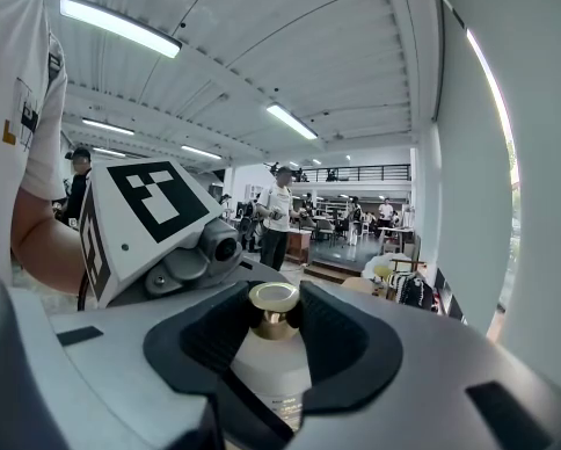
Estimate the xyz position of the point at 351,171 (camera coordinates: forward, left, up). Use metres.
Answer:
(4.507, -2.012, 1.457)

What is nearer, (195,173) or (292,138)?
(292,138)

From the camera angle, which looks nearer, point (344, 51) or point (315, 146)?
point (344, 51)

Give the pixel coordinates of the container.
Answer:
(275, 348)

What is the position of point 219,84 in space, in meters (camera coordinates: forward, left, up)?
(1.737, 0.805, 1.818)

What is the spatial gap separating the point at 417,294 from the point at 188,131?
4959 mm

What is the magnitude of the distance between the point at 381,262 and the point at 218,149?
5064 mm

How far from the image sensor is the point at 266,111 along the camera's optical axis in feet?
8.690

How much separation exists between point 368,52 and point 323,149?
8.758 feet

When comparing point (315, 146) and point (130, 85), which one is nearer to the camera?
point (130, 85)

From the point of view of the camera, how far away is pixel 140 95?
1933 millimetres

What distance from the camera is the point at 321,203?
196.25 inches

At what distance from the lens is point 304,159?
13.873 feet

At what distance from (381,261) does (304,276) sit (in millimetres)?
1548

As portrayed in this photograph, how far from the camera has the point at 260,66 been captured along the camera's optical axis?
155.0 cm

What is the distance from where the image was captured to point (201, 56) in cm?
127.9

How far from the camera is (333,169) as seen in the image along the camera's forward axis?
183.98 inches

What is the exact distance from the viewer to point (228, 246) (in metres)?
0.130
